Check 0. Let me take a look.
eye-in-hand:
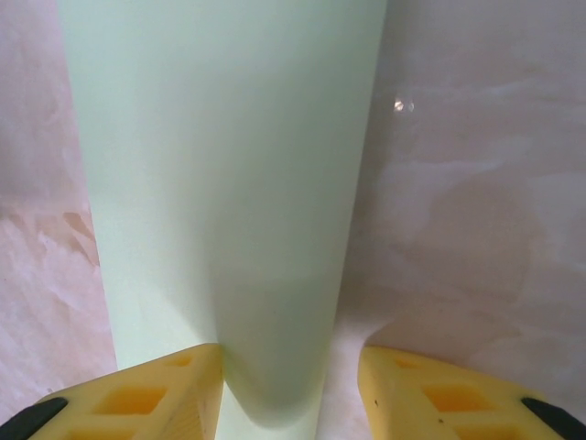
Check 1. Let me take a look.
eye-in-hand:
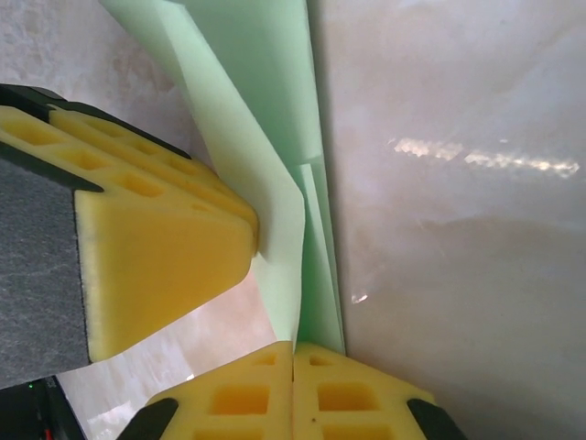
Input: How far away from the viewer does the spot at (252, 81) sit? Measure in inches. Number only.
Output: 3.7
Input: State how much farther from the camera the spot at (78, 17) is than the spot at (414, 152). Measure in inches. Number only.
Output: 4.6
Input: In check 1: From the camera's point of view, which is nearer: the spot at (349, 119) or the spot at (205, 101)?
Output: spot at (349, 119)
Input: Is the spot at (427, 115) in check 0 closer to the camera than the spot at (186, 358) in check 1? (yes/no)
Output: yes
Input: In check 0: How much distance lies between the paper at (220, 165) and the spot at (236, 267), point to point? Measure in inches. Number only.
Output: 1.0
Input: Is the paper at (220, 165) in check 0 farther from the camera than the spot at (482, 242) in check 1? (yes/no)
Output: yes
